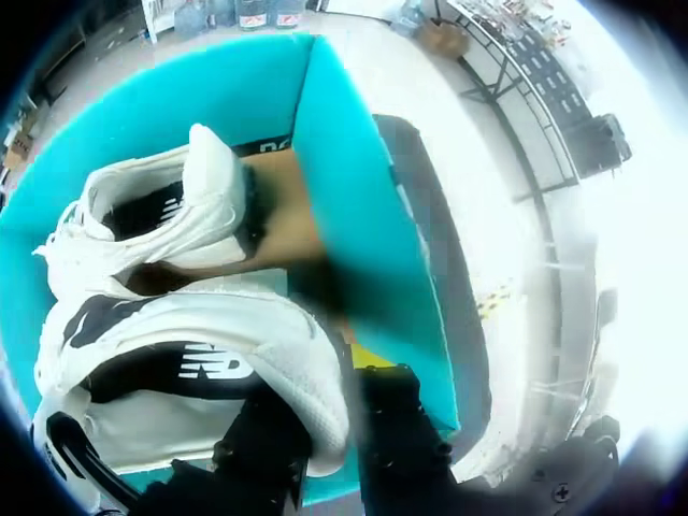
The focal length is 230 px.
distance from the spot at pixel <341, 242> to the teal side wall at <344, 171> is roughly 7 cm
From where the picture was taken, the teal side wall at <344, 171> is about 14 cm away.
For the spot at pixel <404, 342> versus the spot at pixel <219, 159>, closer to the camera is the spot at pixel <219, 159>.
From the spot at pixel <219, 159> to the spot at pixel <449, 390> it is 19 cm.
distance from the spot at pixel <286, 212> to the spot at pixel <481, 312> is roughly 157 cm
